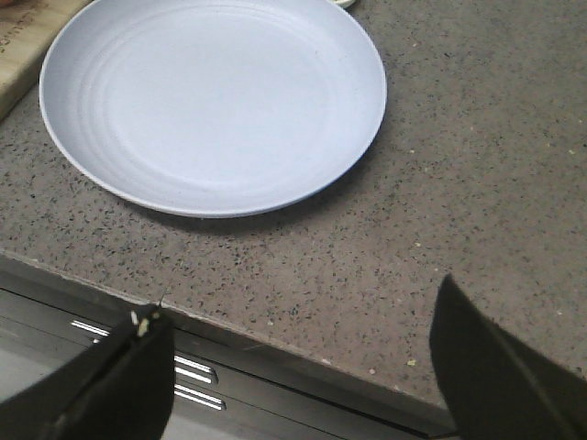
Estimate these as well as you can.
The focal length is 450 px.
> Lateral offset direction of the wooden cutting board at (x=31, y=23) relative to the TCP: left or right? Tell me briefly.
I'm going with left.
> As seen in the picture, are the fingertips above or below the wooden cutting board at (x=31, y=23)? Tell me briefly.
The fingertips appear below the wooden cutting board at (x=31, y=23) in the picture.
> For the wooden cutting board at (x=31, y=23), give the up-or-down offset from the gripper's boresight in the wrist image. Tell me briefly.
0.082 m up in the tool frame.
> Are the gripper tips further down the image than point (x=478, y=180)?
Yes.
